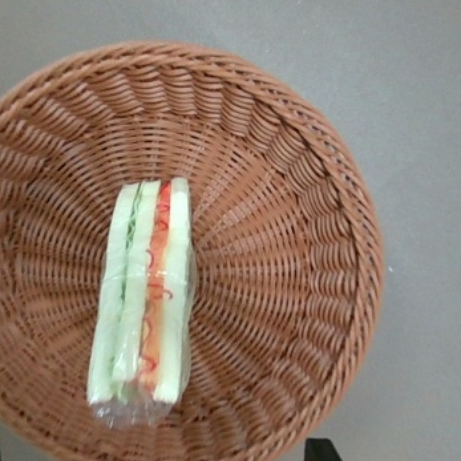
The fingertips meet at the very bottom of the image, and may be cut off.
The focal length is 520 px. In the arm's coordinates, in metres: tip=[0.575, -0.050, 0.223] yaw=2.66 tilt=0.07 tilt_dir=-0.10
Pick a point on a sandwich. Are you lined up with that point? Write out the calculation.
Sandwich: pixel (146, 304)
Where the gripper would land: (188, 324)
Error right in the picture ≈ -0.023 m
Error up in the picture ≈ 0.014 m
Picture right, in the arm's axes = (cos(yaw), sin(yaw)) = (cos(2.66), sin(2.66)) = (-0.886, 0.463)
Picture up, in the arm's axes = (-sin(yaw), cos(yaw)) = (-0.463, -0.886)
Move = error right · picture right + error up · picture up = -0.023 · (-0.886, 0.463) + 0.014 · (-0.463, -0.886) = (0.014, -0.023) m
Goal = tip + move = (0.575, -0.050) + (0.014, -0.023) = (0.589, -0.073) m
Length of the move = √(0.014² + (-0.023)²) = 0.027 m
Lined up (within 0.02 m)? 0.027 ≥ 0.02, so no
